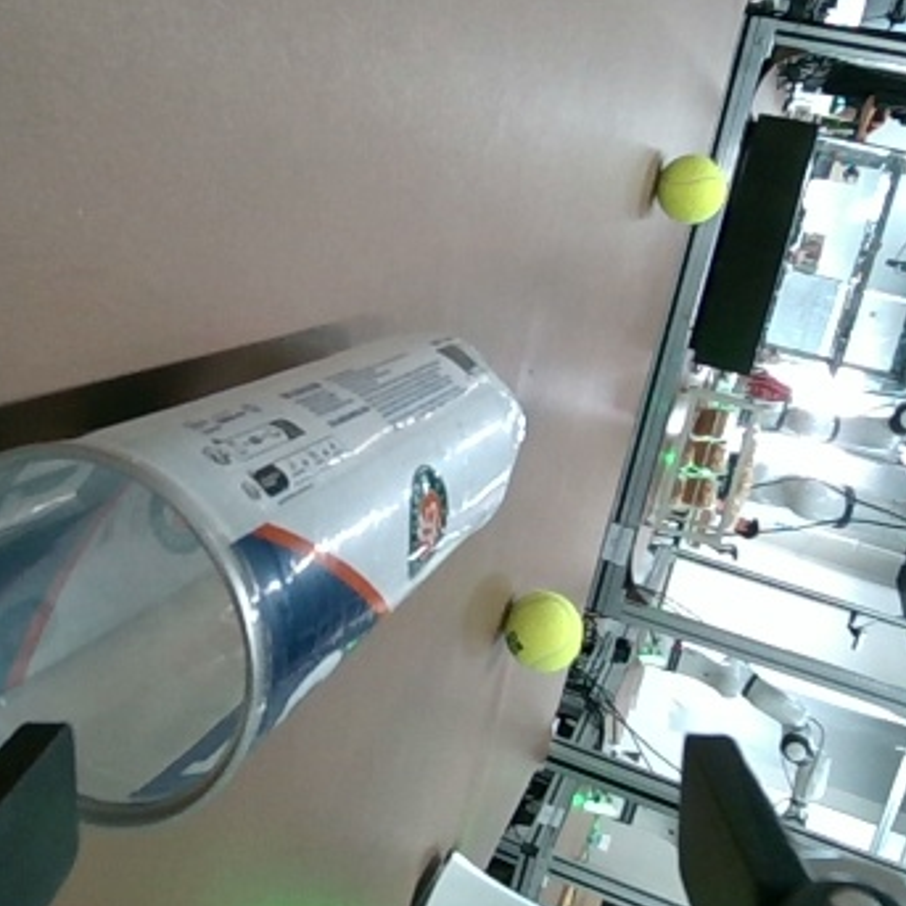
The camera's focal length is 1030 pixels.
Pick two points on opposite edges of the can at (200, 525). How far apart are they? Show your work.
Physical span ≈ 7.0 cm
Edge pixels: (105, 429), (336, 662)
Apparent span = √((336 - 105)² + (662 - 429)²) = 328 px
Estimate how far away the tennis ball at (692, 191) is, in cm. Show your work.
Physical span ≈ 6.5 cm
Edge pixels: (692, 157), (692, 223)
Apparent span = 223 - 157 = 66 px
Distance from the camera = focal length · physical span / apparent span = 1030 · 6.5 / 66 = 101.4 cm
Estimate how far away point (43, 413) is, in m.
0.223
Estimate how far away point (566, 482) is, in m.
0.977
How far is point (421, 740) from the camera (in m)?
0.678
